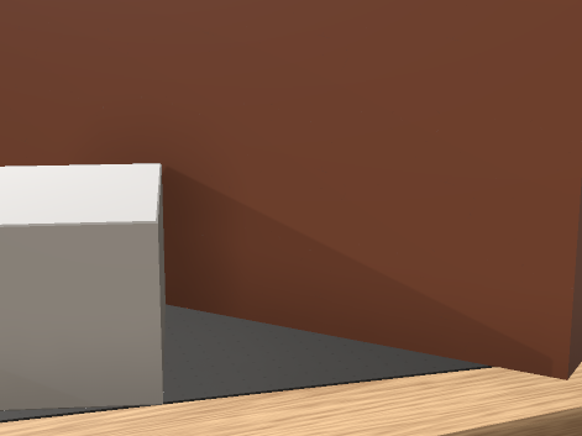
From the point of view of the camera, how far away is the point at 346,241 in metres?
0.474

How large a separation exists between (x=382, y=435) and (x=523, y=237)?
110 millimetres

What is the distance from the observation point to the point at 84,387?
40.0 cm

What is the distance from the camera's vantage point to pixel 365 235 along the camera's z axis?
1.537 ft

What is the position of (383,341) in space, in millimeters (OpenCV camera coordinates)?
(44, 58, 475)

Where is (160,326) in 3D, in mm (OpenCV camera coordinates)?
(-52, 43, 398)

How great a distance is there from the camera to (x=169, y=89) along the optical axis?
506mm

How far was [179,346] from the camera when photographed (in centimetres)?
47.2

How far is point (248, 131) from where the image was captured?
1.601 feet

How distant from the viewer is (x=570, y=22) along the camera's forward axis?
1.329 feet

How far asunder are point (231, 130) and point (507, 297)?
0.507 feet

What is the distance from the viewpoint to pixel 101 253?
1.274ft

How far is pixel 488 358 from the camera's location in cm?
45.1

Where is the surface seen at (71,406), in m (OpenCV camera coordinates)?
(-0.088, 0.076, 0.401)
